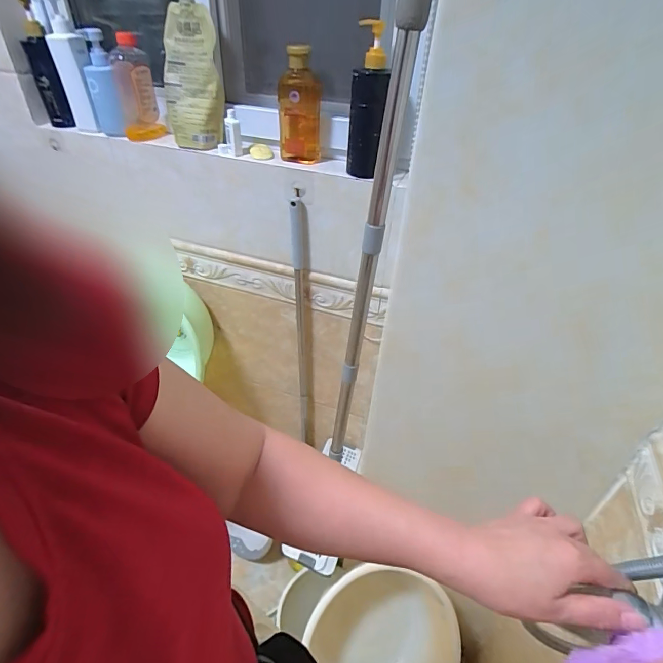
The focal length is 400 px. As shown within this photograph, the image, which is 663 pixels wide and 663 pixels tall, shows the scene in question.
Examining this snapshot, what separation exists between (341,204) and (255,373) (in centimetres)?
51.5

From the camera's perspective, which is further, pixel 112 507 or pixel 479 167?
pixel 479 167

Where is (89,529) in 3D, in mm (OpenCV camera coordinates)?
(-112, 90, 189)

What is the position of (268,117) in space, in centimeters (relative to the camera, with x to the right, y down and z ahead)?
(-11.3, -37.9, 68.5)

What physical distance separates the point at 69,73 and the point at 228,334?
23.21 inches

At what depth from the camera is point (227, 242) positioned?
80.6 cm

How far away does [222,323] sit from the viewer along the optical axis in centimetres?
96.3

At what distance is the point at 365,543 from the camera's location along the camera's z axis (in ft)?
1.102

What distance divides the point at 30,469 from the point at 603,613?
14.86 inches

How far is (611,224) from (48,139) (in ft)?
3.071

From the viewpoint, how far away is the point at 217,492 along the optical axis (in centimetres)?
31.1

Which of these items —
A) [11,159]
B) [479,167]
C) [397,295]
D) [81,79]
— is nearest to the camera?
[479,167]

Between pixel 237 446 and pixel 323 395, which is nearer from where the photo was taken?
pixel 237 446

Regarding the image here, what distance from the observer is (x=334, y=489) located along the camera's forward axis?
0.342 metres

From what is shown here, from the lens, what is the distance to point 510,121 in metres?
0.395

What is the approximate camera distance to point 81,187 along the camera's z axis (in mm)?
799

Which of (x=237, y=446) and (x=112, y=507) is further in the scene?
(x=237, y=446)

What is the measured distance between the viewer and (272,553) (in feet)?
4.440

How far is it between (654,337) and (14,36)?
1.061 metres

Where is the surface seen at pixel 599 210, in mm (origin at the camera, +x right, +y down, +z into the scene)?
(282, -128, 416)

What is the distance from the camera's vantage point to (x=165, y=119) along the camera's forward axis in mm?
740

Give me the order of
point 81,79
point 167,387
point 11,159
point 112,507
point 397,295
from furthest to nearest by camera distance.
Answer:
1. point 11,159
2. point 81,79
3. point 397,295
4. point 167,387
5. point 112,507

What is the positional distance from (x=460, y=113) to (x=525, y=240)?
163 millimetres
